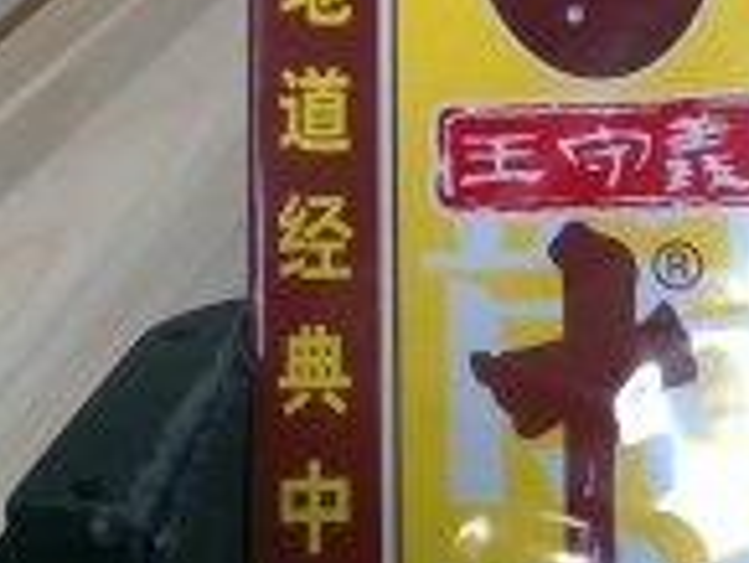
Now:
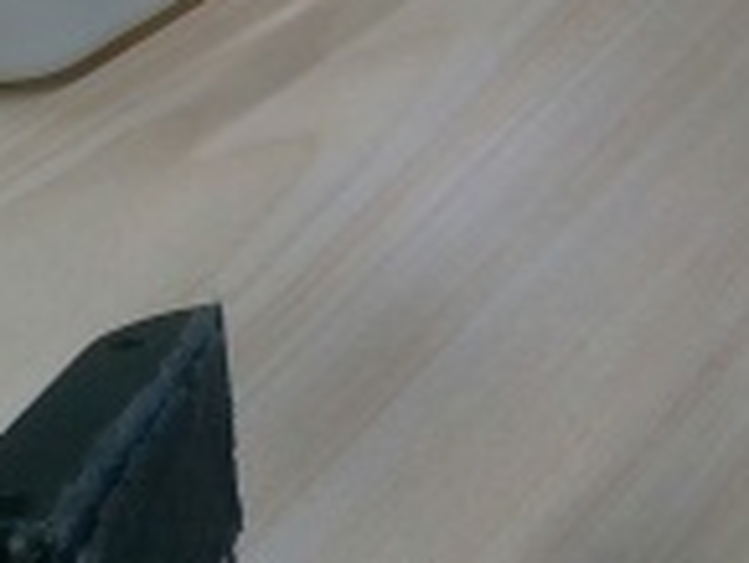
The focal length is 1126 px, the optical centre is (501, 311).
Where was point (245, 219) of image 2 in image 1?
out of view
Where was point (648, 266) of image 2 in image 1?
hidden
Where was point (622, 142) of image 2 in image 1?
hidden
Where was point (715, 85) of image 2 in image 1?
hidden
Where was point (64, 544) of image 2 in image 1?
on the gripper
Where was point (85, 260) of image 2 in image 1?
out of view
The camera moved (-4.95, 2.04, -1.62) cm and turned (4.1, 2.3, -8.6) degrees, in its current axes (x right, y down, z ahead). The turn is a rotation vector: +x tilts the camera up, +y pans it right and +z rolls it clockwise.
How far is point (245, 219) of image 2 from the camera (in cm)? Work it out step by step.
Same point in image 1: out of view, so can't triangulate
Depth by eye ≈ 20.1 cm
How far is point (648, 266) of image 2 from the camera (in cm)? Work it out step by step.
Same point in image 1: hidden, so can't triangulate
Depth by eye ≈ 20.7 cm
